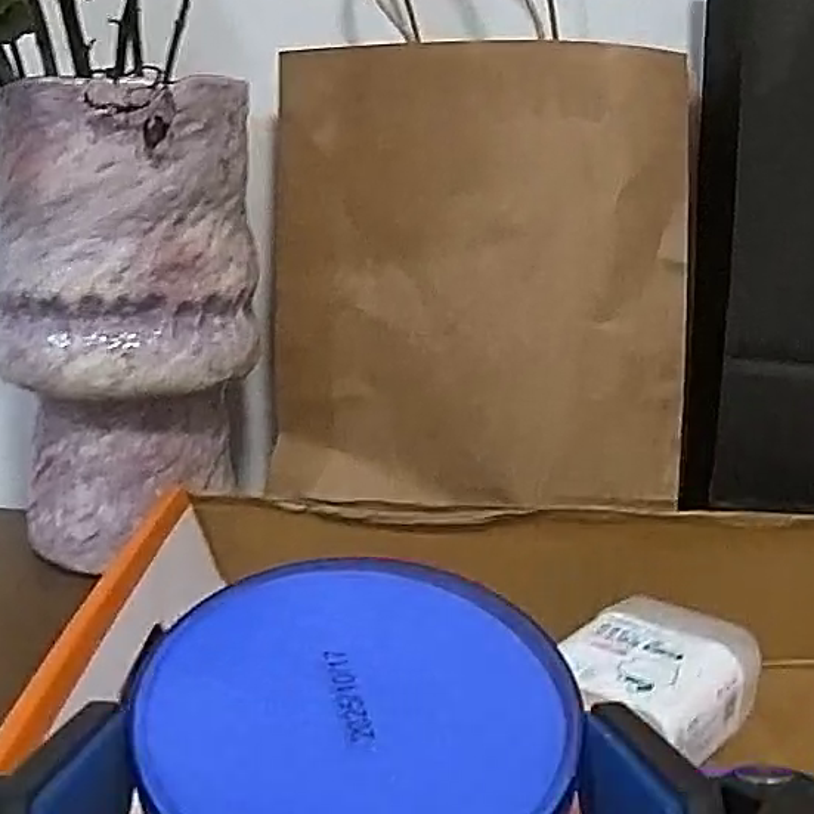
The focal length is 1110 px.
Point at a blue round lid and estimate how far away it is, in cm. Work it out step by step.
Position in the image: (353, 733)
Endpoints: (133, 740), (578, 740)
Apparent size = 578 - 133 = 445 px
Physical size ~ 6.0 cm
Depth = focal length * physical size / apparent size = 1110 * 6.0 / 445 = 15.0 cm
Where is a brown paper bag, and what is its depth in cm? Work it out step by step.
Position in the image: (477, 206)
Endpoints: (277, 188), (686, 196)
Apparent size = sqrt((686 - 277)**2 + (196 - 188)**2) = 409 px
Physical size ~ 20.3 cm
Depth = focal length * physical size / apparent size = 1110 * 20.3 / 409 = 55.1 cm
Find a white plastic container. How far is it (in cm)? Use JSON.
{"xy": [681, 667], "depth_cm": 35.5}
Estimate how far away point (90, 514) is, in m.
0.523
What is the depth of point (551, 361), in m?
0.508
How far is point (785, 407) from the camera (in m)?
0.464
